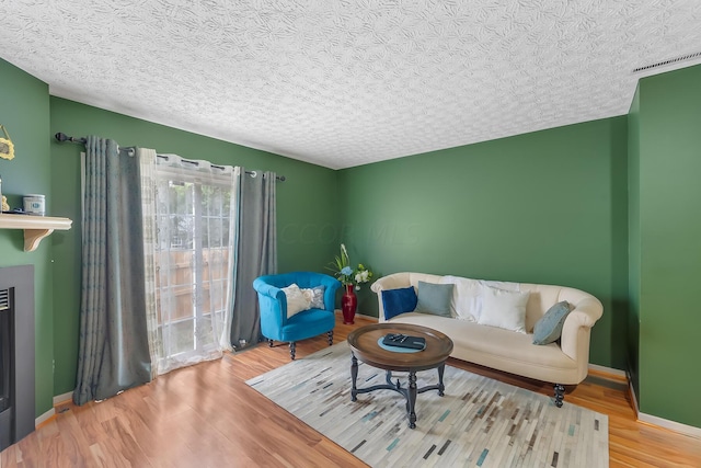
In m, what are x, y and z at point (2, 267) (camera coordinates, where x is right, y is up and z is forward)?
(-2.28, -0.22, 1.83)

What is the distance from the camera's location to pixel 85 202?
2373mm

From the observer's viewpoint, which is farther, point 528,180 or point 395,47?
point 528,180

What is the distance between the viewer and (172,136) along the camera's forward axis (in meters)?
2.99

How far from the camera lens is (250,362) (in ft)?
10.2

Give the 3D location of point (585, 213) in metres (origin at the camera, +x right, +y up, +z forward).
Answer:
(2.46, 0.22, 2.92)

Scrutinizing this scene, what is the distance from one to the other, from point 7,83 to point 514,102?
381 cm

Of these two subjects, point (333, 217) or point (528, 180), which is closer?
point (528, 180)

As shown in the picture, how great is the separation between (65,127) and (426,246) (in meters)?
4.05

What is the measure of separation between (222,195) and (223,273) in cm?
95

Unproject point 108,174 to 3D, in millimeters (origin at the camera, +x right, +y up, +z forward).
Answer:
(-2163, 530, 2492)

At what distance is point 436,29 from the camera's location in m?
1.54

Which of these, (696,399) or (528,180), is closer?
(696,399)

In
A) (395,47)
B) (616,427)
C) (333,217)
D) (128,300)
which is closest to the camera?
(395,47)

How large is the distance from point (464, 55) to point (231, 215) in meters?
2.90

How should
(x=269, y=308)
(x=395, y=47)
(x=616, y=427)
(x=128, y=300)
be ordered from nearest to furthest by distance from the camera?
(x=395, y=47), (x=616, y=427), (x=128, y=300), (x=269, y=308)

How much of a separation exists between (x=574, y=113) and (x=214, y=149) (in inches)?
152

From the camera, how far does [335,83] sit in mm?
2119

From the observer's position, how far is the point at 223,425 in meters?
2.08

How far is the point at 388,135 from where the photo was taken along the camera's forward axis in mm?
3320

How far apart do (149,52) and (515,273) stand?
3958 millimetres

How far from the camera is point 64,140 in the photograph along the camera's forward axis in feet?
7.61

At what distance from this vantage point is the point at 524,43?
1.67 metres
